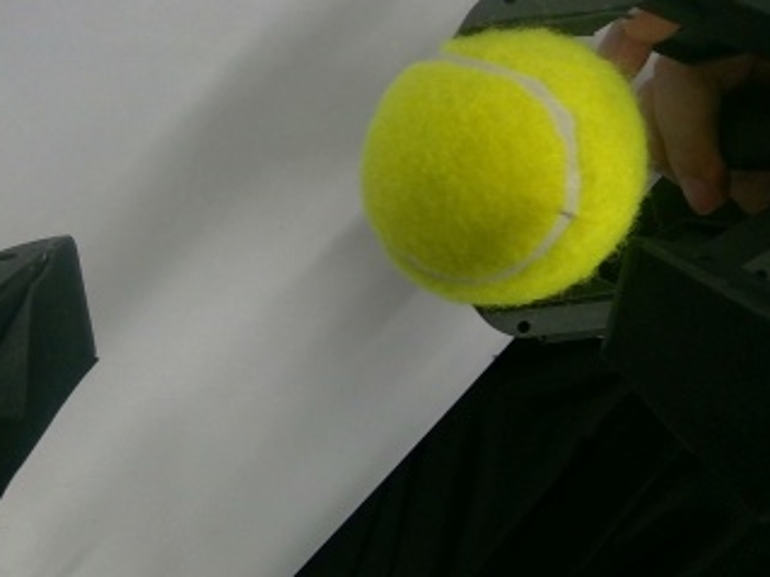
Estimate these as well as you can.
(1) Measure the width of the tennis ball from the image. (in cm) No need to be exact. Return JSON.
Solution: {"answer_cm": 6}
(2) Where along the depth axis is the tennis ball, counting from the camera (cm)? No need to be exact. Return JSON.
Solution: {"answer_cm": 10}
